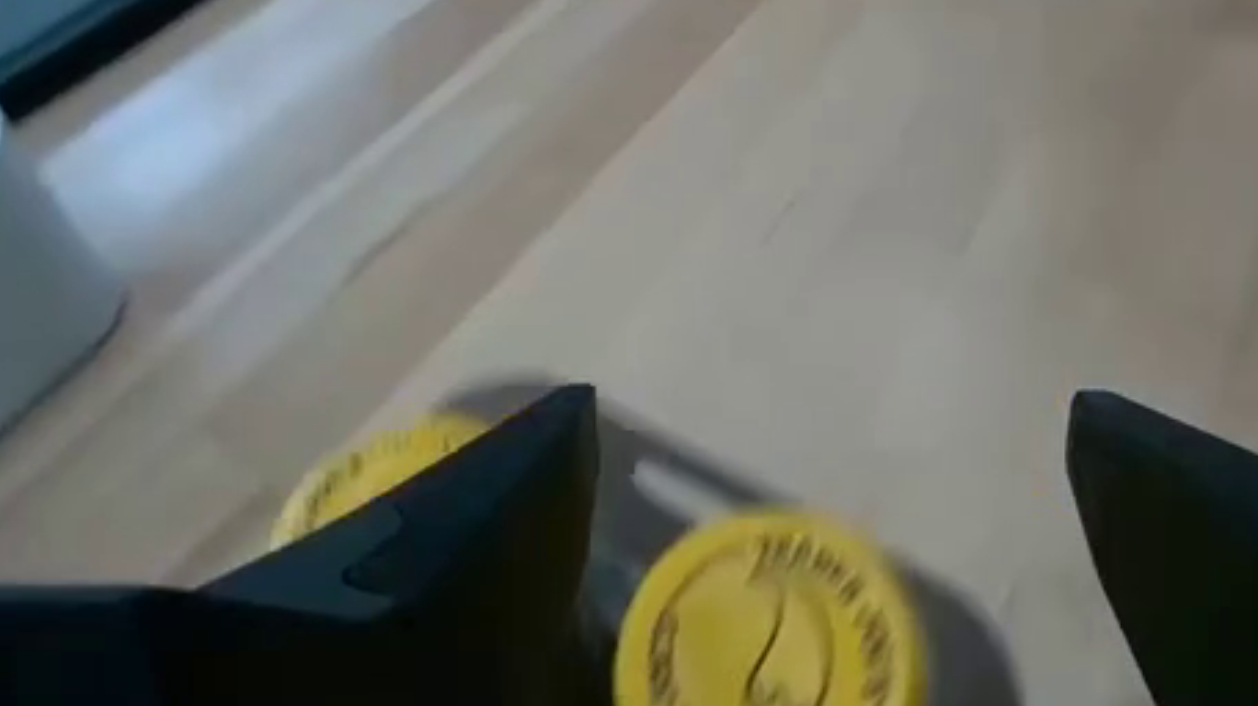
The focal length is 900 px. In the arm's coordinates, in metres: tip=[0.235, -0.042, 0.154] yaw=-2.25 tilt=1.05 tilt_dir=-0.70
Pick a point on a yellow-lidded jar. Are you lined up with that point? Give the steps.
Yellow-lidded jar: at (768, 666)
Spot straight below the gripper: (785, 589)
Offset right in the picture ≈ -0.003 m
Offset up in the picture ≈ -0.012 m
Picture right, in the arm's axes = (cos(yaw), sin(yaw)) = (cos(-2.25), sin(-2.25)) = (-0.628, -0.778)
Picture up, in the arm's axes = (-sin(yaw), cos(yaw)) = (0.778, -0.628)
Move = offset right × picture right + offset up × picture up = -0.003 × (-0.628, -0.778) + (-0.012) × (0.778, -0.628) = (-0.007, 0.010) m
Goal = tip + move = (0.235, -0.042) + (-0.007, 0.010) = (0.228, -0.032) m
Distance to move = √((-0.007)² + 0.010²) = 0.012 m
Lined up (within 0.02 m)? 0.012 < 0.02, so yes
